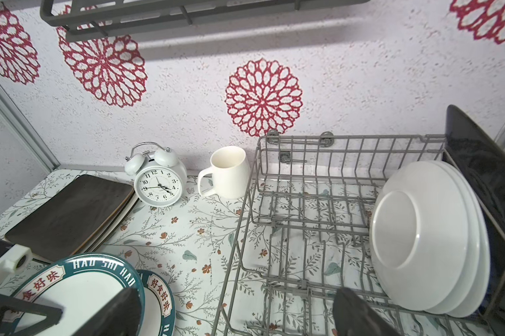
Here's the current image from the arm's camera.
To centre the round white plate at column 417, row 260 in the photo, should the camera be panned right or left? Right
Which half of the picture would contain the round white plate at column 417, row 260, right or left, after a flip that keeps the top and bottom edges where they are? Left
